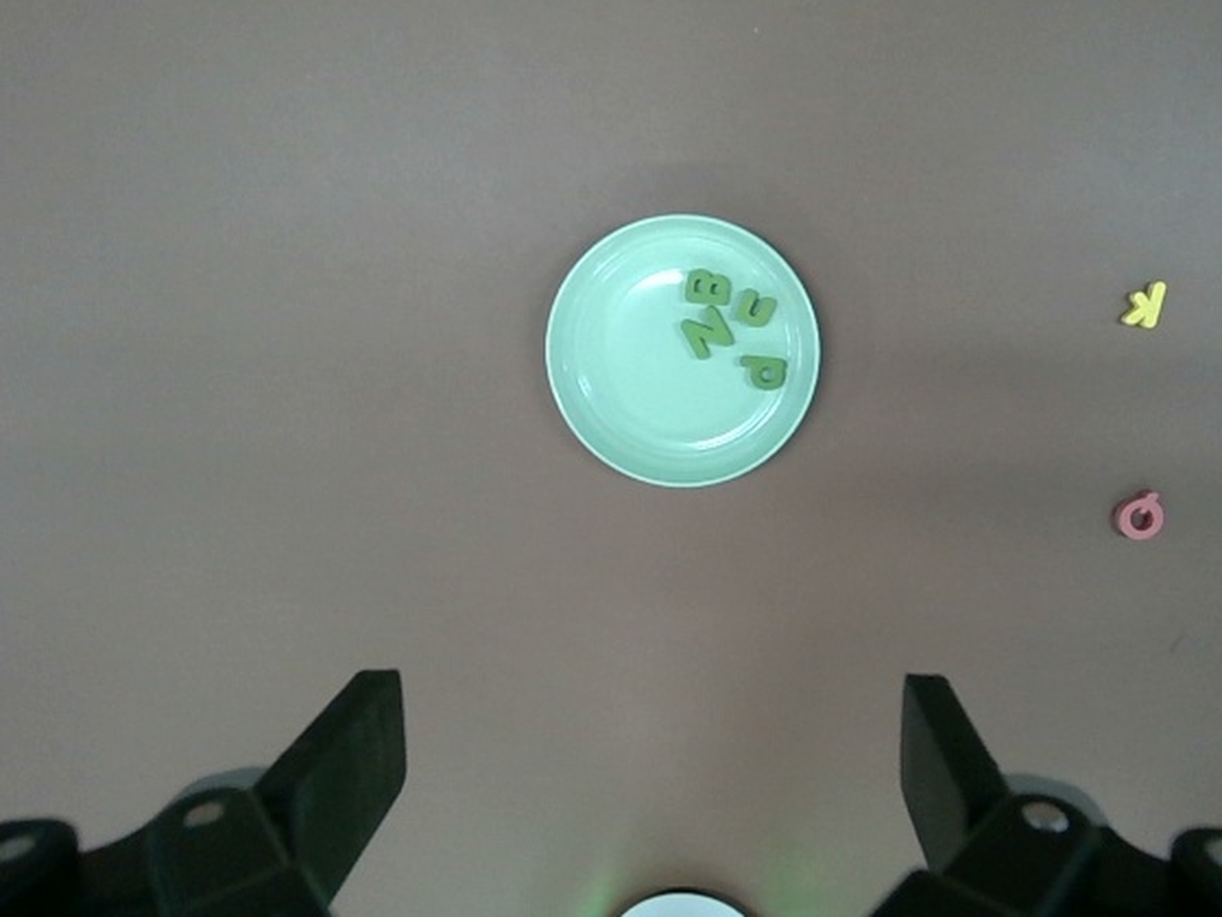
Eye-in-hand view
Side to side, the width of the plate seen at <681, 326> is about 19.9 cm.
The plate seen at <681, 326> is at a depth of 63.3 cm.
